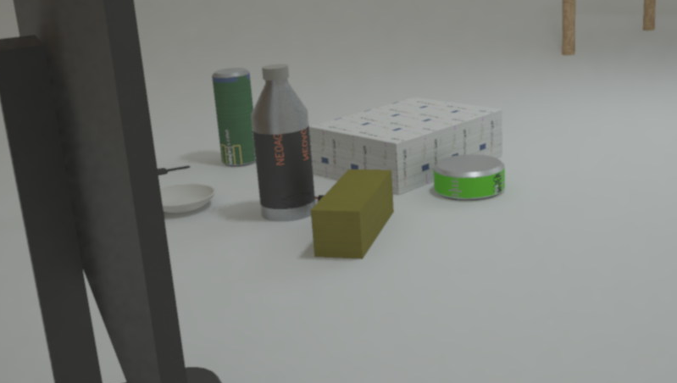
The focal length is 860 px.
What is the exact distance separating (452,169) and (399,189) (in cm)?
7.2

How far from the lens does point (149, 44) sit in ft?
8.468

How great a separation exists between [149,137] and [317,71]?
1.704 metres

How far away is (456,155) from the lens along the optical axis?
1114mm

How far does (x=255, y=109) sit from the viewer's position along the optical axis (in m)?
0.972

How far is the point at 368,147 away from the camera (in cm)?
107.1

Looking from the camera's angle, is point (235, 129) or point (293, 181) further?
point (235, 129)

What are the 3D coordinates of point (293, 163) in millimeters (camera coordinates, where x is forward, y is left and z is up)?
(973, 51, 32)

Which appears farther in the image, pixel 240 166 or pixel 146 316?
pixel 240 166

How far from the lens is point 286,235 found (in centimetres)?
94.7

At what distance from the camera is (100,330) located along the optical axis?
0.755 m

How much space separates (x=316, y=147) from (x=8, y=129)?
72.3cm

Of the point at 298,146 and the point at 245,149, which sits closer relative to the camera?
the point at 298,146

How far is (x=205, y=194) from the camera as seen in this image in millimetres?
1083

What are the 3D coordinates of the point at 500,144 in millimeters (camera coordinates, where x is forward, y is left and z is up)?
(1175, -220, 64)

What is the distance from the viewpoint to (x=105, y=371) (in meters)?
0.685

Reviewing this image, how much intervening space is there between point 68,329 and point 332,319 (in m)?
0.306

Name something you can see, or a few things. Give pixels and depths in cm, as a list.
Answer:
- can [234,116]: 119.9 cm
- bottle [282,149]: 96.5 cm
- box [405,140]: 104.4 cm
